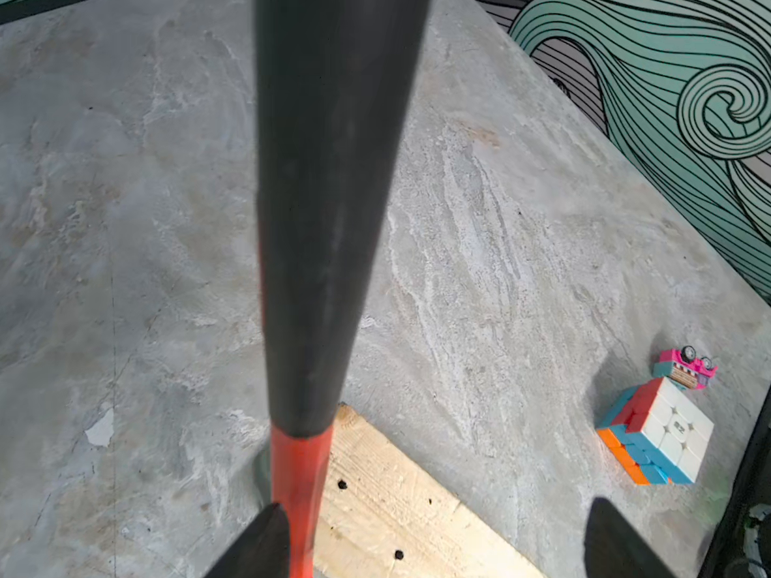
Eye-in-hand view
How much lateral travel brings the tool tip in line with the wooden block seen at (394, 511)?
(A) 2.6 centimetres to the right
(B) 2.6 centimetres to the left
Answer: B
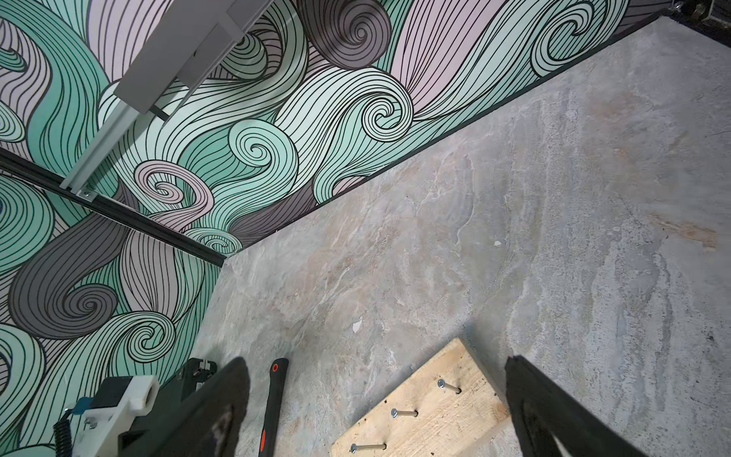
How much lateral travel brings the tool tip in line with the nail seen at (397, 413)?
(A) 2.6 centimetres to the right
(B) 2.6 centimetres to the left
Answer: A
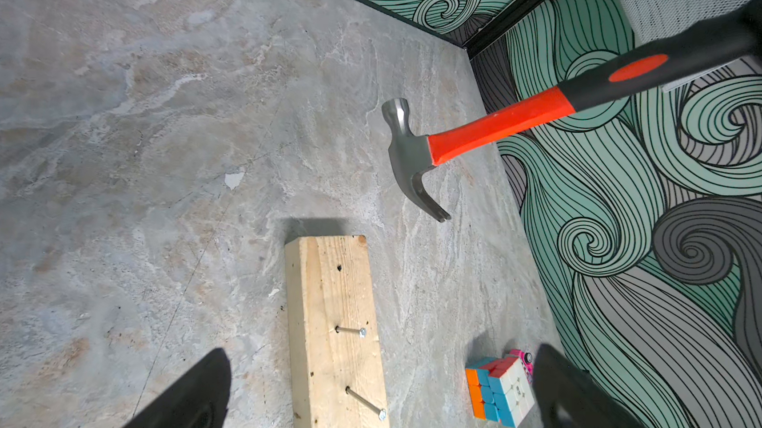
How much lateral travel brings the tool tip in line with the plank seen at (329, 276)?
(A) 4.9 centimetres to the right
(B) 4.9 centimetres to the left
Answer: B
